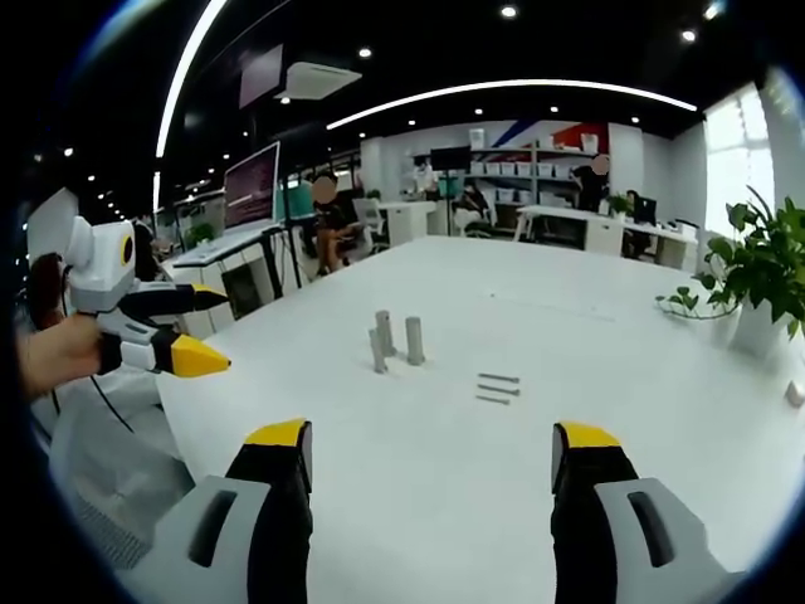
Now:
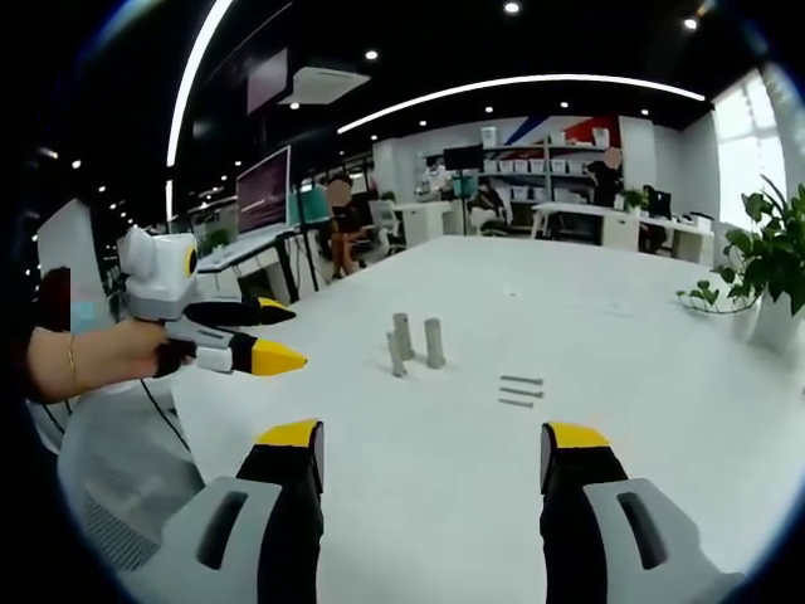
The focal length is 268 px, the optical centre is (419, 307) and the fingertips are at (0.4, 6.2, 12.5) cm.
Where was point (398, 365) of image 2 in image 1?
[379, 362]
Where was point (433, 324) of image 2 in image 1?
[414, 322]
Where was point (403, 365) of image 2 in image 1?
[384, 362]
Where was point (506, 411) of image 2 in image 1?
[484, 408]
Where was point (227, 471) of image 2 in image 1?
[216, 470]
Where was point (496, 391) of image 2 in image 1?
[474, 389]
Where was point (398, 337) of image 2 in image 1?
[380, 335]
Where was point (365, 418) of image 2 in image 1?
[348, 414]
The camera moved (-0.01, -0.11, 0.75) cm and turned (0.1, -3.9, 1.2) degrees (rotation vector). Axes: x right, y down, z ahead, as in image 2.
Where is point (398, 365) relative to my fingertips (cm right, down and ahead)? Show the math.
Same point in image 1: (379, 362)
Lens distortion: small
With the camera's turn undone = (379, 362) rotated by (-0.1, 3.9, -1.2) degrees = (399, 363)
Shift in y = 363 - 365 = -2 px, too small to triangulate
Estimated depth ~ 34.2 cm
Right of the camera ~ -2.7 cm
Down from the camera ~ 7.6 cm
Offset = (right, down, depth) - fingertips = (-2.7, 7.6, 34.2) - (0.4, 6.2, 12.5) = (-3.1, 1.4, 21.7) cm
If I closed now, would that point be between the fingertips? no
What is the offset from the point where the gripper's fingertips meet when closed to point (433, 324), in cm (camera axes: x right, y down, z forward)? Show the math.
Same point in image 1: (414, 322)
Lens distortion: small
With the camera's turn undone = (414, 322) rotated by (-0.1, 3.9, -1.2) degrees = (433, 322)
Shift in y = 322 - 324 = -2 px, too small to triangulate
Estimated depth ~ 32.3 cm
Right of the camera = (x - centre x) * depth / focal length = (433 - 419) * 32.3 / 268 = 1.7 cm
Down from the camera = (y - centre y) * depth / focal length = (324 - 307) * 32.3 / 268 = 2.0 cm
Offset = (right, down, depth) - fingertips = (1.7, 2.0, 32.3) - (0.4, 6.2, 12.5) = (1.3, -4.2, 19.8) cm
If I closed now, would that point be between the fingertips? no
